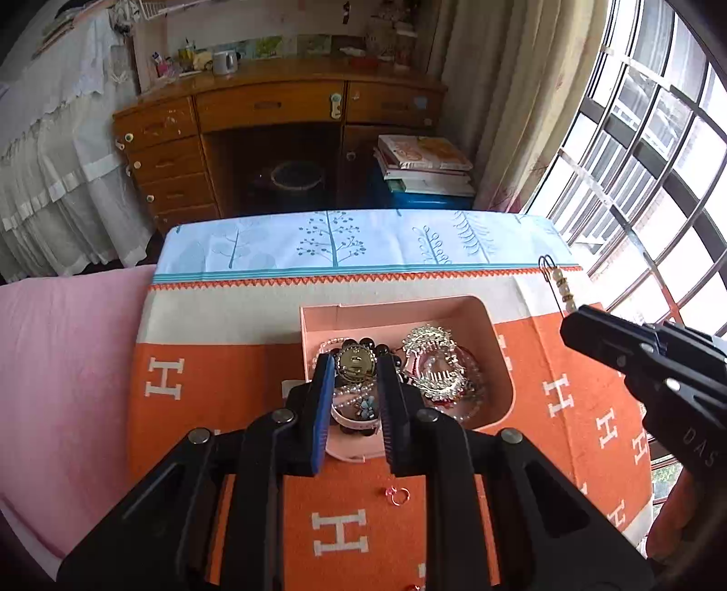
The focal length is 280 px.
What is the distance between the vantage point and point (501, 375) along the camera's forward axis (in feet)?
0.730

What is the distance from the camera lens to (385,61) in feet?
2.932

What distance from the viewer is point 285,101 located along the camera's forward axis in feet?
2.363

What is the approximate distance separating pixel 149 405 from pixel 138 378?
34 mm

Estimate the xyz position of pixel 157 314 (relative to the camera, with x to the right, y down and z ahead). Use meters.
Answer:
(-0.228, 0.034, 0.260)

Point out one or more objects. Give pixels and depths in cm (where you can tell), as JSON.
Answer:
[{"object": "silver rhinestone comb", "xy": [432, 355], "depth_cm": 24.5}, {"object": "round gold brooch", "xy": [356, 363], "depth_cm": 11.6}, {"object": "pink jewelry tray", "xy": [459, 306], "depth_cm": 27.3}, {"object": "orange blanket", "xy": [205, 409], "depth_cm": 21.4}, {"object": "small pink-stoned ring", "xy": [396, 493]}]

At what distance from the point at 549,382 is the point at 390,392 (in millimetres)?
284

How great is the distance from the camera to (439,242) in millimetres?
366

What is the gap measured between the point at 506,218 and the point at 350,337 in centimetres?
34.7

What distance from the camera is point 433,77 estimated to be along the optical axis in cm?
81.5

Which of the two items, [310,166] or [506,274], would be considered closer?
[506,274]

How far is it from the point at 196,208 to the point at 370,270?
98.4 cm

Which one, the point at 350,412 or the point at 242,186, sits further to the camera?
the point at 242,186

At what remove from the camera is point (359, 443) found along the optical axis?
0.703 ft

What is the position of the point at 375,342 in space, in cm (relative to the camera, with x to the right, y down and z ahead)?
(1.8, 5.6, 27.2)

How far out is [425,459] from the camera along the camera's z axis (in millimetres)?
62

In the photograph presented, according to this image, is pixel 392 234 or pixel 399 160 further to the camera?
pixel 399 160

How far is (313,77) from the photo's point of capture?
2.195 ft
